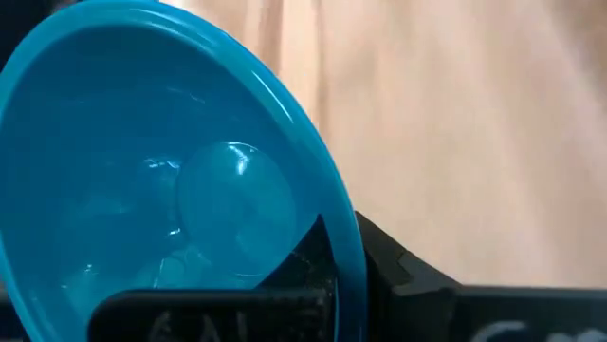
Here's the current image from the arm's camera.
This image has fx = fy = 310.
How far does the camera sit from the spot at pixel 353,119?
26.7 cm

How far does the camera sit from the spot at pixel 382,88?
27.3 cm

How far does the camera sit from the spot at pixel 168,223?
15.2 cm

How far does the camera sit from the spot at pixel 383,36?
30.0 cm

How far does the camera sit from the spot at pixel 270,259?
13.8 cm

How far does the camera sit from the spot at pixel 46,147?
12.7 cm

